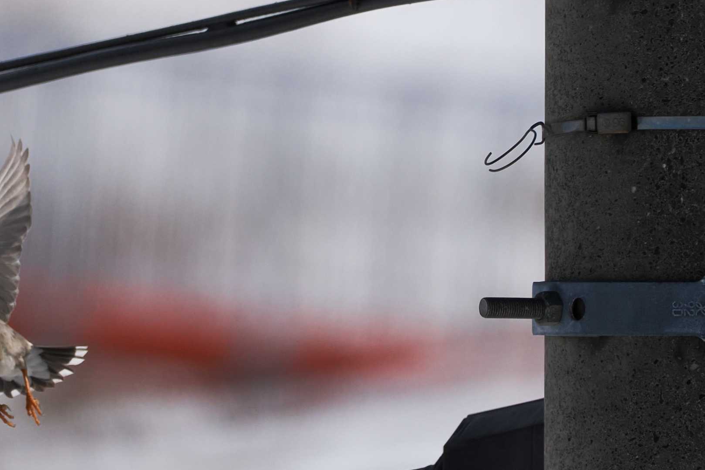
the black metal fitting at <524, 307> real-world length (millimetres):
70
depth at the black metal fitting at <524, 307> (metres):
1.322
